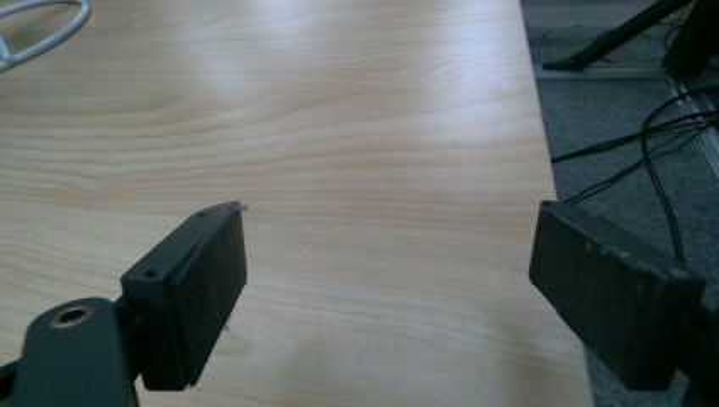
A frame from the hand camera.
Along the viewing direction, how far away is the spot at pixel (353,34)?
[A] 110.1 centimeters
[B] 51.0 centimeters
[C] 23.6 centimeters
[C]
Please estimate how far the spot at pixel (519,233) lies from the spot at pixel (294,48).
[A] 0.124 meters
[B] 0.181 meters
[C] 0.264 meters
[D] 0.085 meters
[B]
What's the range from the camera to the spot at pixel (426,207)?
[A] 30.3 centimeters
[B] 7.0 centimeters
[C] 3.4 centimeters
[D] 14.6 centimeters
[D]
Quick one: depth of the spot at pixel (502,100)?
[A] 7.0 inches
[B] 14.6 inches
[A]
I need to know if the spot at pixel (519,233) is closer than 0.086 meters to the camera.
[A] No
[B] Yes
[A]
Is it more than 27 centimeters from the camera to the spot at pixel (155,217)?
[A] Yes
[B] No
[B]
